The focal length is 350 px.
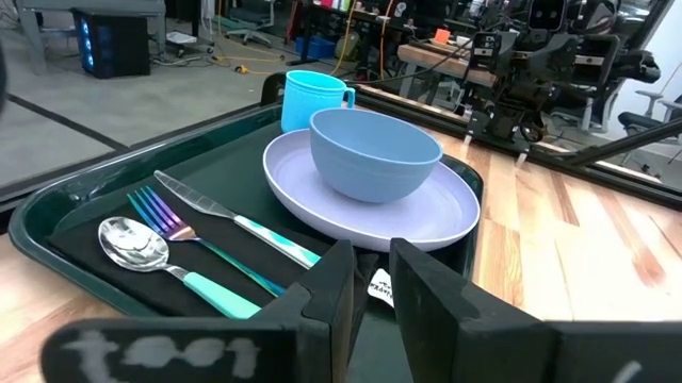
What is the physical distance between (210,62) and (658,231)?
447.8 cm

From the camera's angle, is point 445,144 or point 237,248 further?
point 445,144

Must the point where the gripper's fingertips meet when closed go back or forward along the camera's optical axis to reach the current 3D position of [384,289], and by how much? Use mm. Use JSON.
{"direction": "forward", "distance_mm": 180}

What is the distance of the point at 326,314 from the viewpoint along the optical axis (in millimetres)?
61

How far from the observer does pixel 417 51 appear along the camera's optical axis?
1.844 m

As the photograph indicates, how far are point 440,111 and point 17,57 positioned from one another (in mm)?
3929

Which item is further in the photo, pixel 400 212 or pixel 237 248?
pixel 400 212

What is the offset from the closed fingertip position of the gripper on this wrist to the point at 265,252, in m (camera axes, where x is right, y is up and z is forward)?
(-0.078, -0.031, 0.190)

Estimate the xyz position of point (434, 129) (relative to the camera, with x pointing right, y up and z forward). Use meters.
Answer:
(0.197, 0.144, 0.753)

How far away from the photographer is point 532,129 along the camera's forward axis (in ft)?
2.163

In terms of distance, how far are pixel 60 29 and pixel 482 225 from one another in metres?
3.974

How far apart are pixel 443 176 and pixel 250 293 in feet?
1.012

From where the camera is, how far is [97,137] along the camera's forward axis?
2152mm

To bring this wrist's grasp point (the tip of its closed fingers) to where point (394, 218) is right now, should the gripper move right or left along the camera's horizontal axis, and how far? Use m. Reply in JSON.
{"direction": "right", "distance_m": 0.048}

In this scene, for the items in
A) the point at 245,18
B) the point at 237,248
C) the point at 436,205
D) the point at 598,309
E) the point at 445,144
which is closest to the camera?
the point at 237,248

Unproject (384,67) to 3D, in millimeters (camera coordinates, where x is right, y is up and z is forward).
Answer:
(408, 1293, 3486)

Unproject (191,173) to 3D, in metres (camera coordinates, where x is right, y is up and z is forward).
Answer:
(-0.173, 0.024, 0.390)

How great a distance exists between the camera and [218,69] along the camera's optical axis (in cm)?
392.1

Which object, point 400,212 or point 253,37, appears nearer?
point 400,212

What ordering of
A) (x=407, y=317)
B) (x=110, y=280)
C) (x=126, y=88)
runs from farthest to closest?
(x=126, y=88)
(x=110, y=280)
(x=407, y=317)

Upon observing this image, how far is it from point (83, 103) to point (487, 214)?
3.025 metres

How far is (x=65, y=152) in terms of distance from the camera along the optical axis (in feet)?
6.440

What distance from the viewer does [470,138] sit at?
0.716m

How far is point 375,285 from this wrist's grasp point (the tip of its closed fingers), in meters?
0.189

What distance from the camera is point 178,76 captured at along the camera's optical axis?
3.460 metres

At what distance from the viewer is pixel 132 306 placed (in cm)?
21.4

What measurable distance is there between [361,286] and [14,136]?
8.607 ft
